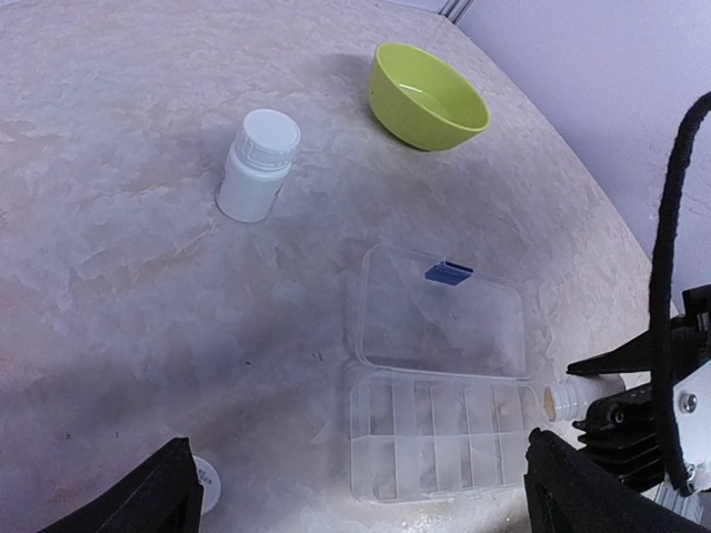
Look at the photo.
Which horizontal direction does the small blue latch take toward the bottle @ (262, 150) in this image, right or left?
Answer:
left
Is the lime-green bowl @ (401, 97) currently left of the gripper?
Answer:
no
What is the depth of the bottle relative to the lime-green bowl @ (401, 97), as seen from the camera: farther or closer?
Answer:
closer
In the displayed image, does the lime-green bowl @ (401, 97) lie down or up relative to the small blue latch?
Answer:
up
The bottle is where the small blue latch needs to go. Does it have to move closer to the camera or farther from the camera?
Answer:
closer
